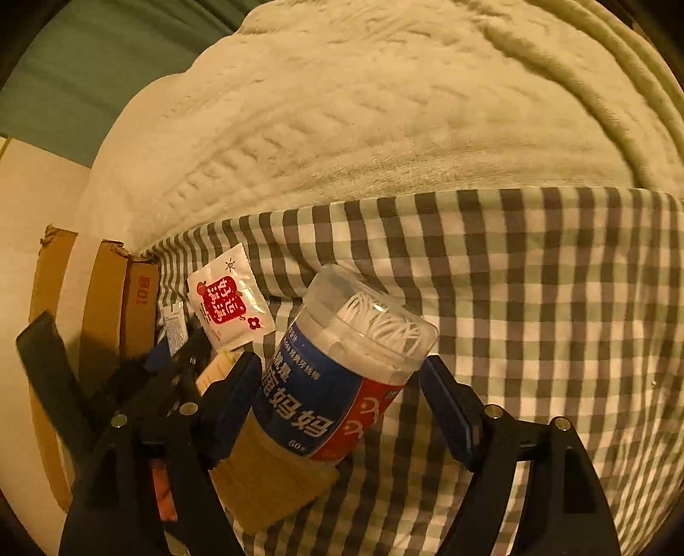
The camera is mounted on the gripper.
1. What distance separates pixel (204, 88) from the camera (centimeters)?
31.5 cm
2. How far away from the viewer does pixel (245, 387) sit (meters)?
0.089 m
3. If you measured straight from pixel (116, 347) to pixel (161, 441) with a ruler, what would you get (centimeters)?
19.9 cm
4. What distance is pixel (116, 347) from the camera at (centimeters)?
17.6 cm
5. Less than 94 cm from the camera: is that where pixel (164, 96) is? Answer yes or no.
yes
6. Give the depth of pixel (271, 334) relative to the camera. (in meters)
0.161 m
